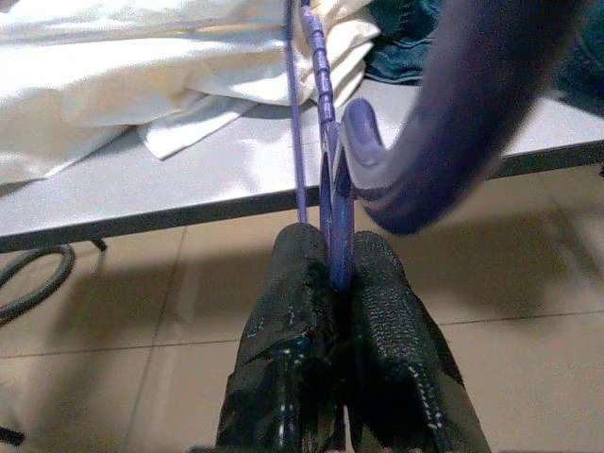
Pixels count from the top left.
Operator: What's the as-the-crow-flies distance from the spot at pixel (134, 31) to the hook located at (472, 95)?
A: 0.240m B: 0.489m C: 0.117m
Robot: A
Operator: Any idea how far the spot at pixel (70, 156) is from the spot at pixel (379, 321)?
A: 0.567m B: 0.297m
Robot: B
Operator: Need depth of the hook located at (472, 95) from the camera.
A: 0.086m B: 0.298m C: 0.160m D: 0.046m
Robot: D
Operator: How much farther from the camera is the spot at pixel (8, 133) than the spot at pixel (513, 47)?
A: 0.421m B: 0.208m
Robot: B
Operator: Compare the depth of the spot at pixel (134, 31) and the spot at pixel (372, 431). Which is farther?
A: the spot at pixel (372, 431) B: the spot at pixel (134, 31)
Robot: B
